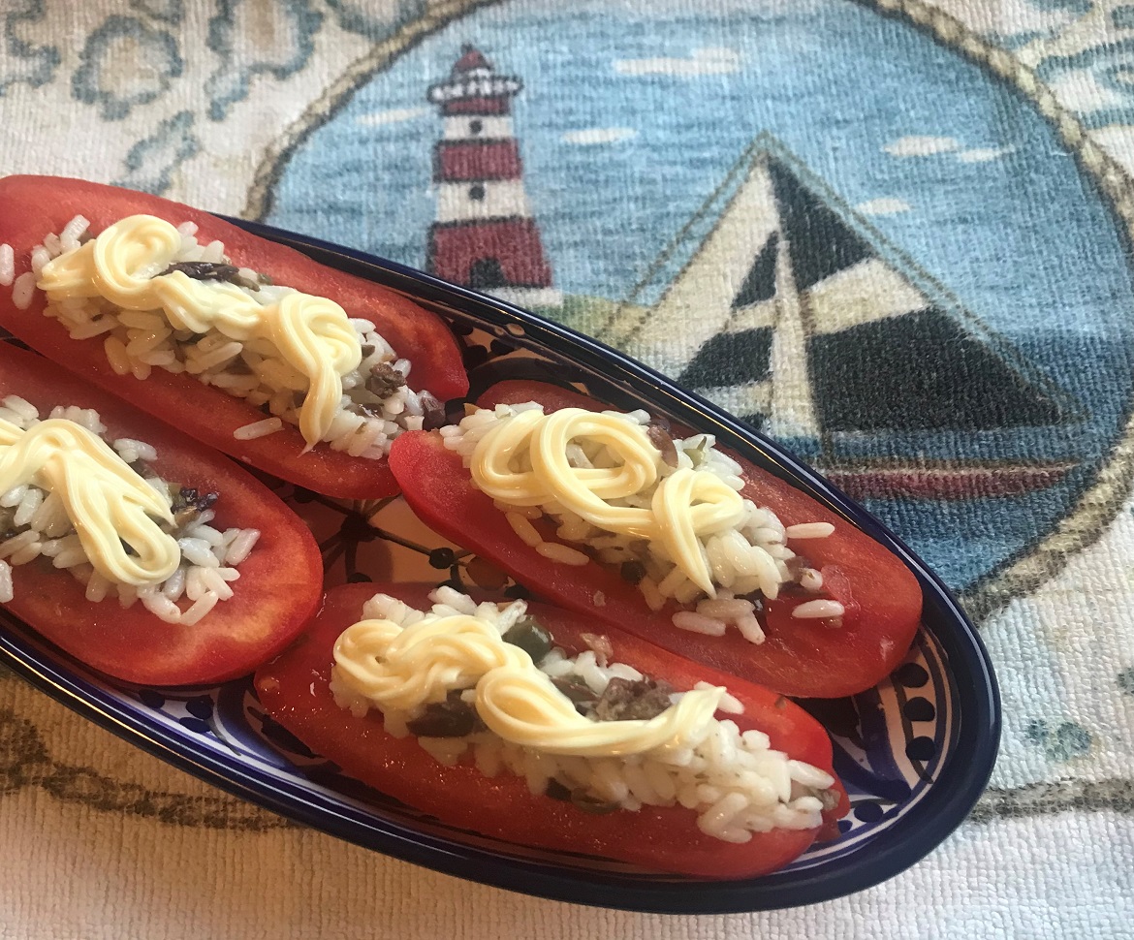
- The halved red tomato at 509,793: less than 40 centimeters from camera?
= yep
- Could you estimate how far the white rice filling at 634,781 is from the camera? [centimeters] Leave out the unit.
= 19.3
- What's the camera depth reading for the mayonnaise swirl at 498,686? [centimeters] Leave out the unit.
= 19.3
